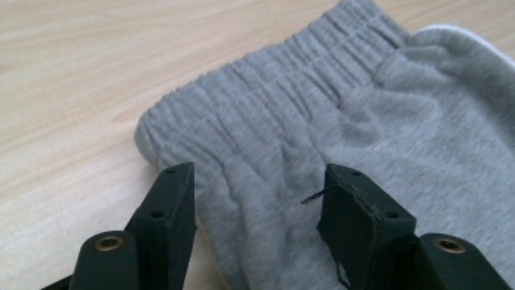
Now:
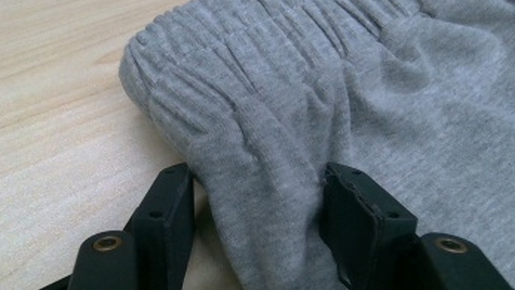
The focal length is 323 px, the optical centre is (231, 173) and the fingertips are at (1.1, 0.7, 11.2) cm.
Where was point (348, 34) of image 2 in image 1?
[312, 103]
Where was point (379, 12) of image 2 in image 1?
[338, 83]
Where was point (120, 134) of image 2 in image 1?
[135, 182]
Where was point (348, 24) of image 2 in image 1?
[313, 94]
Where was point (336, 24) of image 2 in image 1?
[303, 95]
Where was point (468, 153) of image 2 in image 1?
[408, 200]
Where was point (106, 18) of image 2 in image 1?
[120, 82]
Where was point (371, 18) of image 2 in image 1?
[332, 88]
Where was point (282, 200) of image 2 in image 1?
[259, 237]
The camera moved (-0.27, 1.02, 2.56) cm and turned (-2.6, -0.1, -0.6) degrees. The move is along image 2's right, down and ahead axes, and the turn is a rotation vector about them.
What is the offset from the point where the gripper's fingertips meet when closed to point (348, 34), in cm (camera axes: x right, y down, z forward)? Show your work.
Same point in image 1: (312, 103)
Lens distortion: small
Corrected for the turn = (312, 103) rotated by (2.6, 0.1, 0.6) degrees = (314, 88)
Parallax in y = 88 - 34 = 54 px
Pixels from centre = 88 - 173 = -85 px
Depth = (focal length * move down - pixels from centre * move ahead) / parallax = (323 * 1.02 - (-85) * 2.56) / 54 = (329.46 - (-217.6)) / 54 = 547.06 / 54 = 10.1 cm
Right of the camera = (x - centre x) * depth / focal length = (348 - 231) * 10.1 / 323 = 3.7 cm
Down from the camera = (y - centre y) * depth / focal length = (34 - 173) * 10.1 / 323 = -4.3 cm
From the fingertips = (right, down, depth) - fingertips = (3.7, -4.3, 10.1) - (1.1, 0.7, 11.2) = (2.6, -5.0, -1.1) cm
Between the fingers? no
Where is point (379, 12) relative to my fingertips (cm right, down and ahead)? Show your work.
Same point in image 1: (338, 83)
Lens distortion: small
Corrected for the turn = (338, 83) rotated by (2.6, 0.1, 0.6) degrees = (341, 68)
Parallax in y = 68 - 12 = 56 px
Pixels from centre = 68 - 173 = -105 px
Depth = (focal length * move down - pixels from centre * move ahead) / parallax = (323 * 1.02 - (-105) * 2.56) / 56 = (329.46 - (-268.8)) / 56 = 598.26 / 56 = 10.7 cm
Right of the camera = (x - centre x) * depth / focal length = (379 - 231) * 10.7 / 323 = 4.9 cm
Down from the camera = (y - centre y) * depth / focal length = (12 - 173) * 10.7 / 323 = -5.3 cm
From the fingertips = (right, down, depth) - fingertips = (4.9, -5.3, 10.7) - (1.1, 0.7, 11.2) = (3.8, -6.0, -0.5) cm
Between the fingers? no
